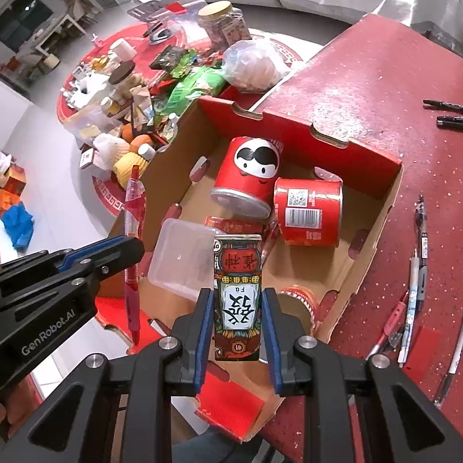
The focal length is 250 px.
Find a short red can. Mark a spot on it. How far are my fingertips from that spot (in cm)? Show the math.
Where the fingertips would meet: pixel (242, 300), depth ≈ 12.9 cm
Short red can: pixel (307, 206), depth ≈ 21.9 cm
Forward = object depth − fingertip depth = 21.9 − 12.9 = 9.0 cm
Right of the fingertips ≈ 6.0 cm
Down from the fingertips ≈ -6.1 cm
Distance = √(forward² + right² + down²) = √(9.0² + 6.0² + (-6.1)²) = 12.4 cm
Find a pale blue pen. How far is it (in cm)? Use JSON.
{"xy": [409, 321], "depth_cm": 21.3}
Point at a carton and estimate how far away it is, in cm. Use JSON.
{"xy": [332, 272], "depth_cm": 25.9}
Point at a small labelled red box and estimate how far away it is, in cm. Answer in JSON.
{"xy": [425, 343], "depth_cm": 20.2}
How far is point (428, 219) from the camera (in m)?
0.235
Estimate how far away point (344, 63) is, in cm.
28.8
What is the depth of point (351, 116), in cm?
29.0
